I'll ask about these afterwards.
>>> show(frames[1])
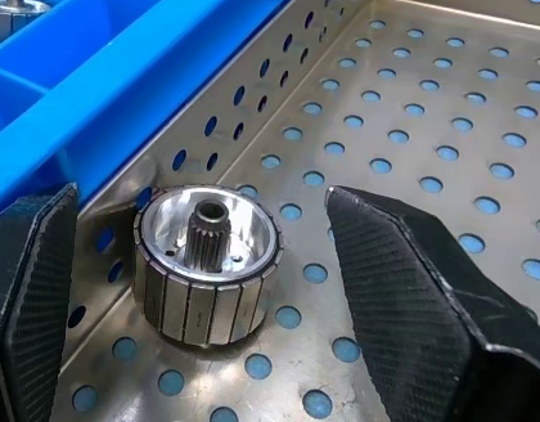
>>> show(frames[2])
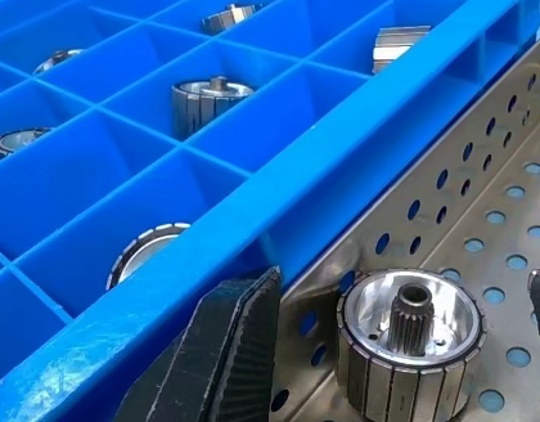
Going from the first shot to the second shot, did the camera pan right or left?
Left

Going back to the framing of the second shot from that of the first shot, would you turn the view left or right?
Left

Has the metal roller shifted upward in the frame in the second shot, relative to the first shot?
No

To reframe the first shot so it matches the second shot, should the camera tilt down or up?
Up

